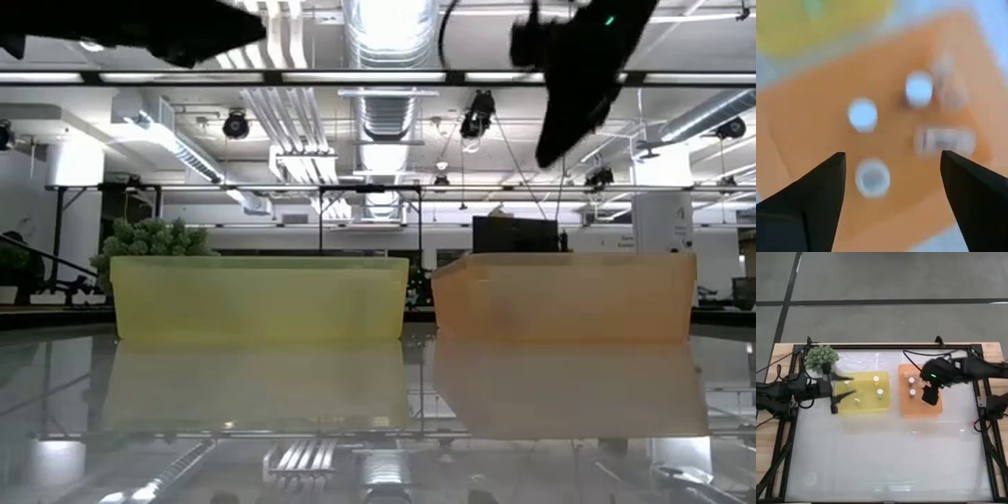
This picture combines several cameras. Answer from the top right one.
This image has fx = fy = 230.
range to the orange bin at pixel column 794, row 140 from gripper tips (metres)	0.196
